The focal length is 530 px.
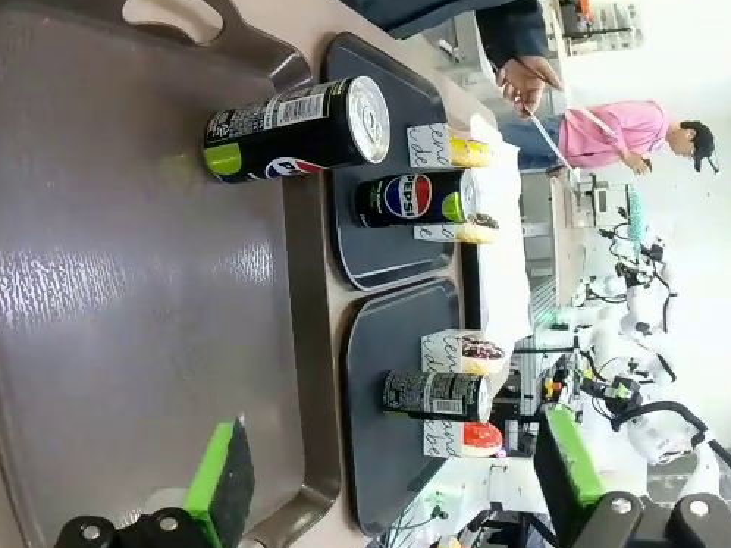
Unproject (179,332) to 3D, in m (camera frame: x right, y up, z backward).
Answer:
(-0.117, -0.038, -0.322)

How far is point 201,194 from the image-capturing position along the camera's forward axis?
1.121ft

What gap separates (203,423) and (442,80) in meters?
0.641

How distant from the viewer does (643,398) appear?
3.631 ft

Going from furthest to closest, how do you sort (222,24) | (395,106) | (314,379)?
(395,106) → (314,379) → (222,24)

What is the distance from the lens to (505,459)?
41.93 inches

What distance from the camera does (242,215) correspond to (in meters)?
0.379

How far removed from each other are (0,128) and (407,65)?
556 mm

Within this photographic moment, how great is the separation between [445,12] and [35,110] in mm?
557

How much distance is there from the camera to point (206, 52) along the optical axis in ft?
1.119

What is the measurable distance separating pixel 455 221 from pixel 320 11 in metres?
0.246

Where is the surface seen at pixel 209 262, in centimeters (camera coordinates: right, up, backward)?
(-10.5, 0.8, -34.7)

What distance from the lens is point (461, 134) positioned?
81.6 cm

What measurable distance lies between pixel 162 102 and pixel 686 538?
0.337 meters

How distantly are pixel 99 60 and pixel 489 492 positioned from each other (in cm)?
106.9

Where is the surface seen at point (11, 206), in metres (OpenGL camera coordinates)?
(-0.175, 0.032, -0.220)

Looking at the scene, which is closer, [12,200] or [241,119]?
[12,200]

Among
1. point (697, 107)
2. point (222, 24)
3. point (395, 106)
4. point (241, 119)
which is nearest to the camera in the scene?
point (241, 119)

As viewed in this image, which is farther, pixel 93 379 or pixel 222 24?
pixel 222 24

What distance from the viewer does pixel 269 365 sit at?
1.311 feet

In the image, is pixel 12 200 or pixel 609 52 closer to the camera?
pixel 12 200

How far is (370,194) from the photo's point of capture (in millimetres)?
512

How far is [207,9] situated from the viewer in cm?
33.5
